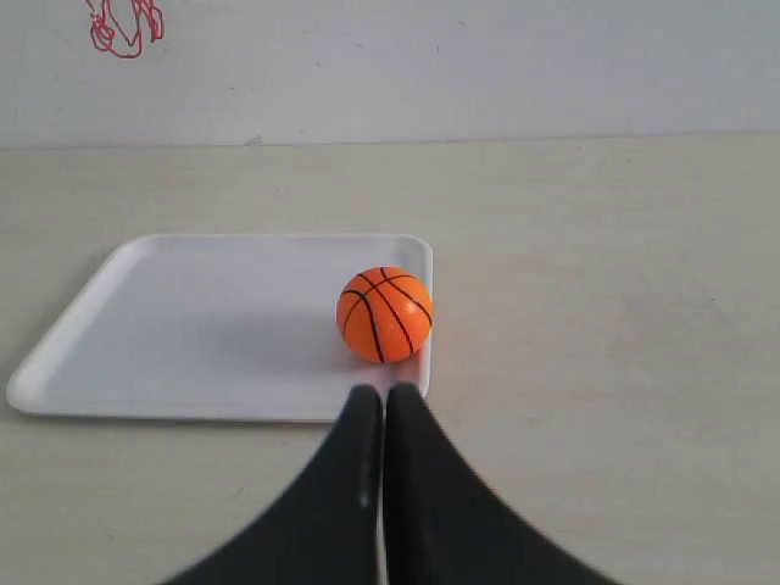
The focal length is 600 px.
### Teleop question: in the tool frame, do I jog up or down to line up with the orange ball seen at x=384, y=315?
down

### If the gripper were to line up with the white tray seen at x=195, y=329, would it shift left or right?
left

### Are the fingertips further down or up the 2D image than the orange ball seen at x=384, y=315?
down

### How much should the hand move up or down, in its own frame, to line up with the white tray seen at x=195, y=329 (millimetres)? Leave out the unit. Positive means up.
-118

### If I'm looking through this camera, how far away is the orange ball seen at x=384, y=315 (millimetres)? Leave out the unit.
349

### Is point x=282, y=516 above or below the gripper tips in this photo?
below

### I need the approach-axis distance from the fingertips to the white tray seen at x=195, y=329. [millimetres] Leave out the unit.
284

